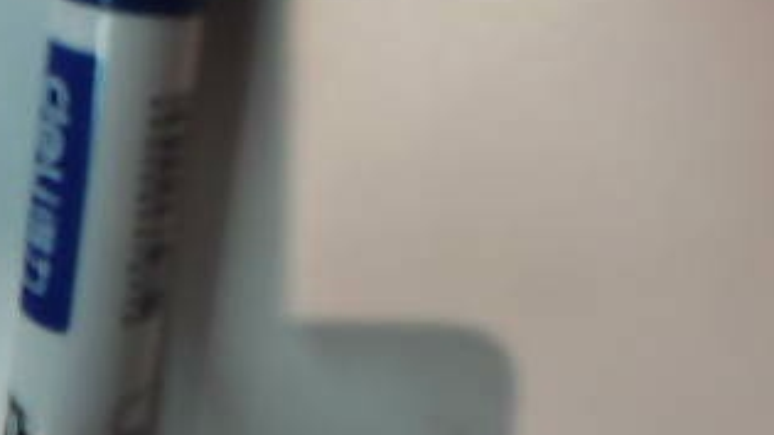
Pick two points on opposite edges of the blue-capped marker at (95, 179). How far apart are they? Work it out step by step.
Real size ≈ 1.4 cm
Edges: (33, 174), (178, 187)
Size in the image = sqrt((178 - 33)^2 + (187 - 174)^2) = 146 px
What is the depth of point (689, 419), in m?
0.13
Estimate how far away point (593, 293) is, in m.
0.12
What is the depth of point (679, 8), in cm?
11.5
